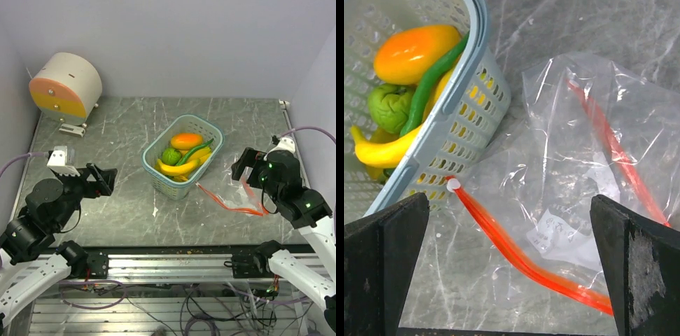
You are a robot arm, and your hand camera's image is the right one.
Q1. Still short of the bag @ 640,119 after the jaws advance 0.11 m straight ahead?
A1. Yes

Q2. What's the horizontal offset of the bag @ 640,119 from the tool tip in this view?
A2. Right by 0.161 m

